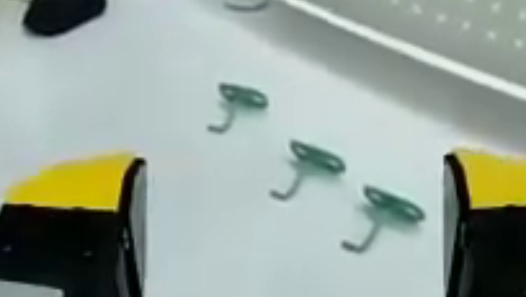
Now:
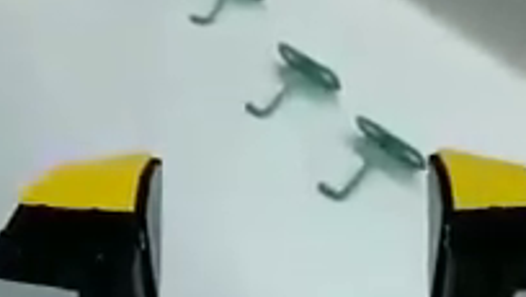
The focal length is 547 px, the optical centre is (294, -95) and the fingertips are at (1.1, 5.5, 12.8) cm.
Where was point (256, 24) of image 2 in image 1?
[264, 128]
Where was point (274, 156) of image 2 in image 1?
[296, 230]
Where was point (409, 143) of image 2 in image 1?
[409, 200]
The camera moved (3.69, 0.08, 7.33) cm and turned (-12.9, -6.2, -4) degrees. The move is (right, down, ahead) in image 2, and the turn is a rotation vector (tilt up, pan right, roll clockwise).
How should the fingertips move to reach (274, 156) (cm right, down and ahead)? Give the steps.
Same point in image 1: (296, 230)
Lens distortion: too large to triangulate
Depth ≈ 25.5 cm
Right of the camera ≈ -1.0 cm
Down from the camera ≈ 12.6 cm
Offset = (right, down, depth) - fingertips = (-1.0, 12.6, 25.5) - (1.1, 5.5, 12.8) = (-2.1, 7.1, 12.7) cm
Between the fingers? no
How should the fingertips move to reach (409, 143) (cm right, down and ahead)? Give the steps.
Same point in image 1: (409, 200)
Lens distortion: too large to triangulate
Depth ≈ 26.2 cm
Right of the camera ≈ 6.0 cm
Down from the camera ≈ 12.4 cm
Offset = (right, down, depth) - fingertips = (6.0, 12.4, 26.2) - (1.1, 5.5, 12.8) = (4.9, 6.9, 13.4) cm
Between the fingers? no
